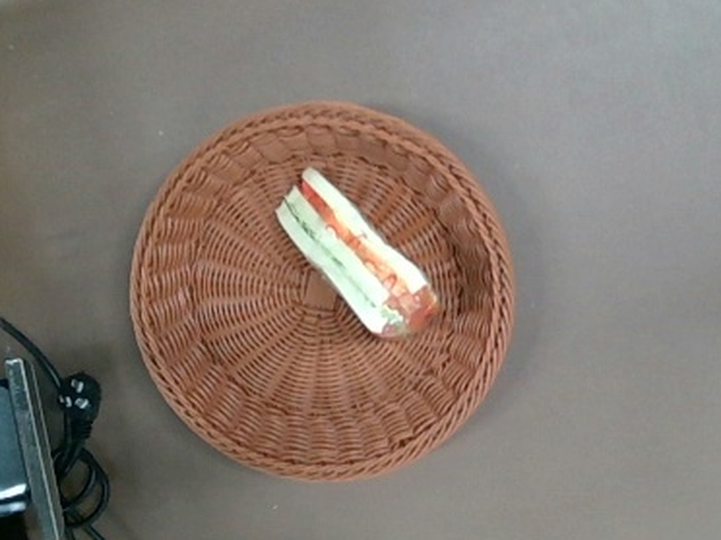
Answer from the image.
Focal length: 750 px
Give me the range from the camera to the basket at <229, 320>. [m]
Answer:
0.616
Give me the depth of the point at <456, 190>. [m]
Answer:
0.557
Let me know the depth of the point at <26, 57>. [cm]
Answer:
60.5
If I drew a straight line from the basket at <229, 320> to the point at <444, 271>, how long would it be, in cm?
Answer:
18.0
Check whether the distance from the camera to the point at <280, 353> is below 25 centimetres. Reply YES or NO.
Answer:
NO
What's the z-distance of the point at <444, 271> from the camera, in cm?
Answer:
60.3
